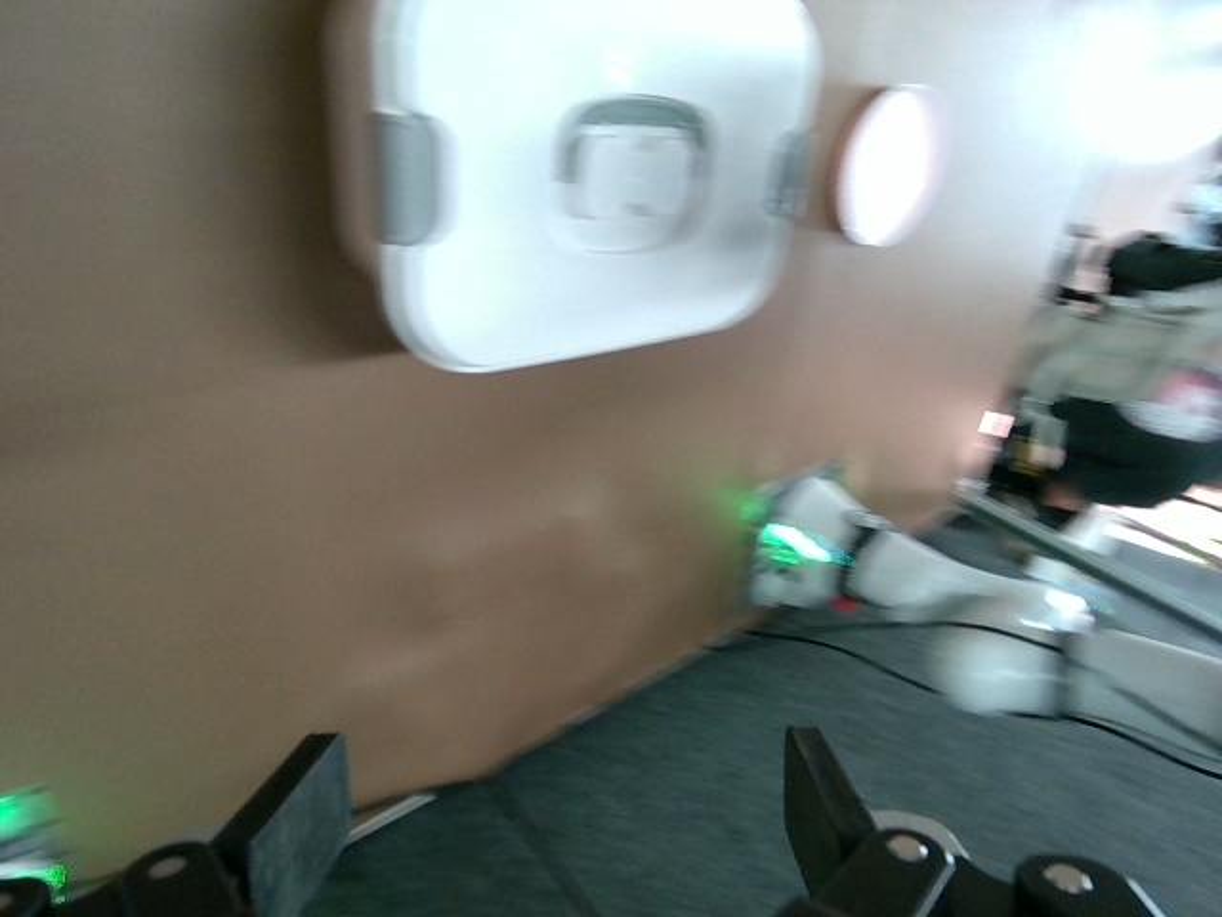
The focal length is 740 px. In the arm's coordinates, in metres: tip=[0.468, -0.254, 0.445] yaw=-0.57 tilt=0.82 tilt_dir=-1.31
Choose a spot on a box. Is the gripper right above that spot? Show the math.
Box: pixel (592, 287)
Where the gripper would land: (147, 248)
Offset right in the image ≈ 0.233 m
Offset up in the image ≈ -0.041 m
Image right, in the arm's axes = (cos(yaw), sin(yaw)) = (cos(-0.57), sin(-0.57)) = (0.842, -0.540)
Image up, in the arm's axes = (-sin(yaw), cos(yaw)) = (0.540, 0.842)
Move = offset right × image right + offset up × image up = 0.233 × (0.842, -0.540) + (-0.041) × (0.540, 0.842) = (0.174, -0.160) m
New position = tip + move = (0.468, -0.254) + (0.174, -0.160) = (0.642, -0.414) m
Distance to move = √(0.174² + (-0.160)²) = 0.236 m
Lined up (within 0.02 m)? 0.236 ≥ 0.02, so no
